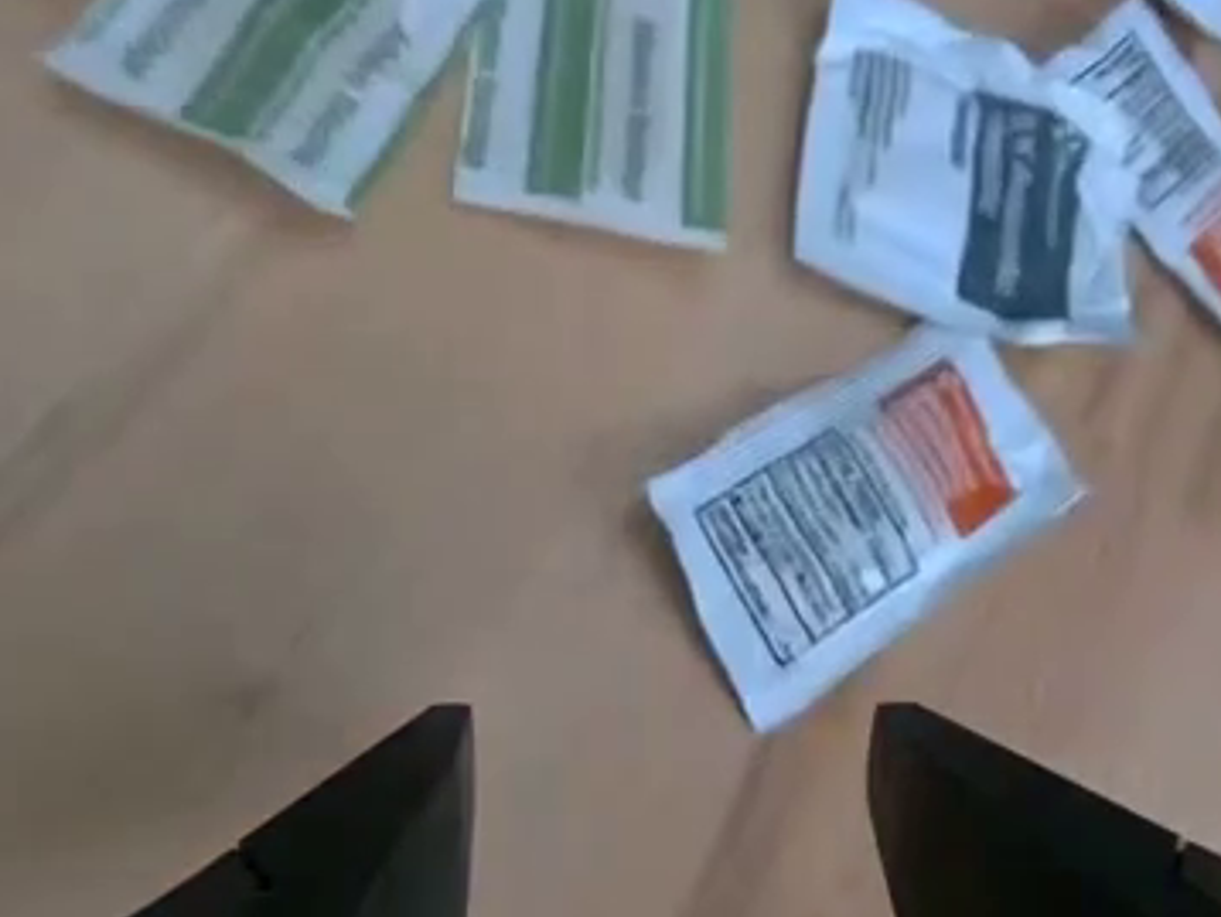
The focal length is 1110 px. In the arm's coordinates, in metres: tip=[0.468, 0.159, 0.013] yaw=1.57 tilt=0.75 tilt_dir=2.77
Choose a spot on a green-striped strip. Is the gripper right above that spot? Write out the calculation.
Green-striped strip: pixel (704, 134)
Going straight down, the gripper lands at: (639, 759)
Error right in the image: about 0.008 m
Error up in the image: about 0.081 m
Image right, in the arm's axes = (cos(yaw), sin(yaw)) = (cos(1.57), sin(1.57)) = (0.001, 1.000)
Image up, in the arm's axes = (-sin(yaw), cos(yaw)) = (-1.000, 0.001)
Move = error right * image right + error up * image up = 0.008 * (0.001, 1.000) + 0.081 * (-1.000, 0.001) = (-0.081, 0.008) m
Goal = tip + move = (0.468, 0.159) + (-0.081, 0.008) = (0.387, 0.167) m
Length of the move = sqrt((-0.081)^2 + 0.008^2) = 0.081 m
Lined up (within 0.02 m)? 0.081 >= 0.02, so no
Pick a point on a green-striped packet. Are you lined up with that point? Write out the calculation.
Green-striped packet: pixel (271, 46)
Going straight down, the gripper lands at: (639, 759)
Error right in the image: about -0.047 m
Error up in the image: about 0.078 m
Image right, in the arm's axes = (cos(yaw), sin(yaw)) = (cos(1.57), sin(1.57)) = (0.001, 1.000)
Image up, in the arm's axes = (-sin(yaw), cos(yaw)) = (-1.000, 0.001)
Move = error right * image right + error up * image up = -0.047 * (0.001, 1.000) + 0.078 * (-1.000, 0.001) = (-0.078, -0.047) m
Goal = tip + move = (0.468, 0.159) + (-0.078, -0.047) = (0.390, 0.112) m
Length of the move = sqrt((-0.078)^2 + (-0.047)^2) = 0.091 m
Lined up (within 0.02 m)? 0.091 >= 0.02, so no
